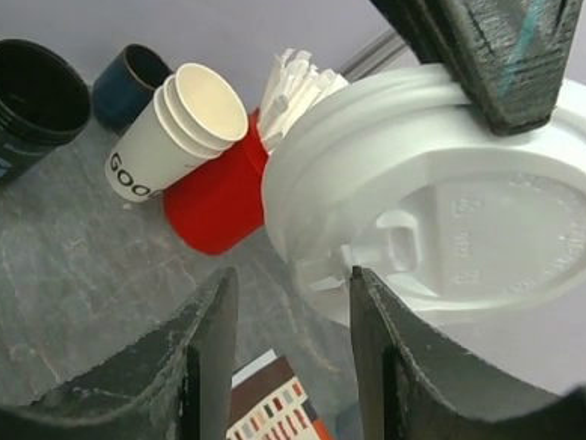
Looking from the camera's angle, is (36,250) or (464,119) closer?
(464,119)

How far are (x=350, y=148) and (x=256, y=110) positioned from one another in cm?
49.3

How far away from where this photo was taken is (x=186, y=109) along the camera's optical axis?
535mm

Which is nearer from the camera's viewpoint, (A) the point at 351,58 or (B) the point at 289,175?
(B) the point at 289,175

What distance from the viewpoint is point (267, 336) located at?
67.7cm

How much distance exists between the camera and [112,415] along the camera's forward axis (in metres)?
0.06

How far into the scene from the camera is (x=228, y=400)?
5.17 inches

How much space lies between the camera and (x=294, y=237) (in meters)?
0.13

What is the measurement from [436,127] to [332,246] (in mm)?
33

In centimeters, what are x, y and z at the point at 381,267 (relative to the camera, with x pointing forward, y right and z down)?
(13.6, 2.0, 1.1)

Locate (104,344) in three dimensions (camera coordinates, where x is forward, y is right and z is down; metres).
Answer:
(0.519, -0.164, 0.108)

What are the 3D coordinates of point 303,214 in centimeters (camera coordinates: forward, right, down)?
(12.8, 0.2, -0.1)

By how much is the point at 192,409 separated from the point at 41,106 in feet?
1.54

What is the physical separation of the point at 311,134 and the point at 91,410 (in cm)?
7.5

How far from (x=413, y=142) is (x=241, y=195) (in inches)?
19.54

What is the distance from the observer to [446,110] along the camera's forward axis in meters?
0.12

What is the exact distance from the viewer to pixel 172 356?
0.09m

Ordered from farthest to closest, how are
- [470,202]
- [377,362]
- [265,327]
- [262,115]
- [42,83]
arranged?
[265,327]
[262,115]
[42,83]
[470,202]
[377,362]

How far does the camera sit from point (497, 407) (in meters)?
0.07

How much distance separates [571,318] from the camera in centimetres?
65.7

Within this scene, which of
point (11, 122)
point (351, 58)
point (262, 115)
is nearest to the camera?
point (11, 122)

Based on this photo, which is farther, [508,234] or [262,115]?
[262,115]

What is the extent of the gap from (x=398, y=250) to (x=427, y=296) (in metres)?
0.02
